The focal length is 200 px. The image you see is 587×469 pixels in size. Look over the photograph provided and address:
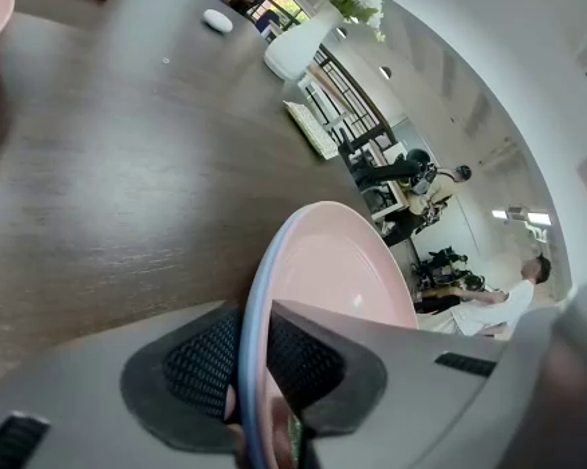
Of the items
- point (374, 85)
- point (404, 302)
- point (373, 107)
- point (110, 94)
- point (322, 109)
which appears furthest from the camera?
point (374, 85)

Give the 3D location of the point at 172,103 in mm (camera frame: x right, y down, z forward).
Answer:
(-96, -105, 124)

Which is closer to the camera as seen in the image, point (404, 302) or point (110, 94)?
point (110, 94)

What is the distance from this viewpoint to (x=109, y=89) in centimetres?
8.1

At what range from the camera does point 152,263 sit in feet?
0.278

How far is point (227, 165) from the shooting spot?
0.494ft

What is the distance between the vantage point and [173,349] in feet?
0.203

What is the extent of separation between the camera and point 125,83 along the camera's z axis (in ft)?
0.302

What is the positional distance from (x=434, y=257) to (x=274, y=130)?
4943 millimetres

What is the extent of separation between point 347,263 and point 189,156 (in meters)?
0.173

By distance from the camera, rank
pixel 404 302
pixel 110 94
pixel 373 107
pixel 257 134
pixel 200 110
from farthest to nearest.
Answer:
1. pixel 373 107
2. pixel 404 302
3. pixel 257 134
4. pixel 200 110
5. pixel 110 94

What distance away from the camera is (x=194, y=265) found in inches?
4.07

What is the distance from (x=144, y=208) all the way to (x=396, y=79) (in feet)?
17.990

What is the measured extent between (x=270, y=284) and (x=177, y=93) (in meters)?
0.175

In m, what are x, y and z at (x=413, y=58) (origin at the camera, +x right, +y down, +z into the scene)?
(2.841, -3.650, 3.256)

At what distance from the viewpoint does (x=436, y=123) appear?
12.392ft

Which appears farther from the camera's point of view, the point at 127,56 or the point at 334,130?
the point at 334,130

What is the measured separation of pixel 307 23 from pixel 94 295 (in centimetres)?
55.5

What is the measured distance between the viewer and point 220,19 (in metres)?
0.240

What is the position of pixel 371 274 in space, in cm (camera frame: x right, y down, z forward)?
(8.9, 4.6, 23.2)

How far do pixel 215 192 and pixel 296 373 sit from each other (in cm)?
11.8

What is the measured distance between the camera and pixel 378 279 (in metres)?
0.237

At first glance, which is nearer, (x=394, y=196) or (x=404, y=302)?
(x=404, y=302)
